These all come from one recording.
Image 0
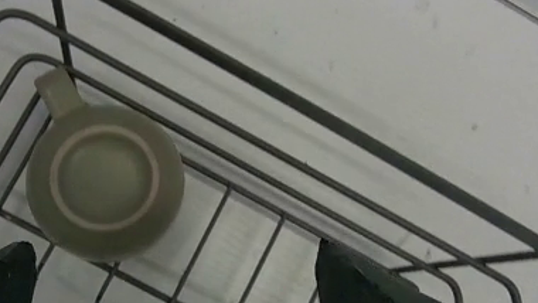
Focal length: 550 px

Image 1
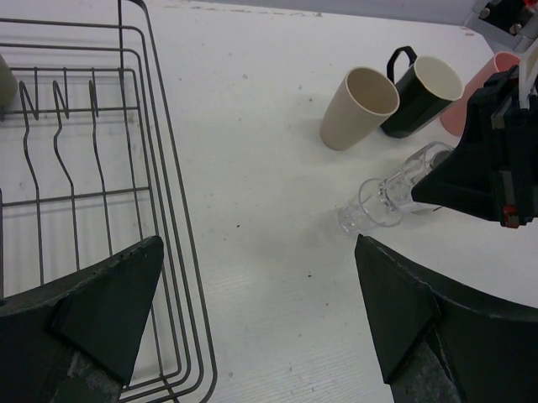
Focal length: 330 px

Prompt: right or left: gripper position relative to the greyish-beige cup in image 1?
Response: left

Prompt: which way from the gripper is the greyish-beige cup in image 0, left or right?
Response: left

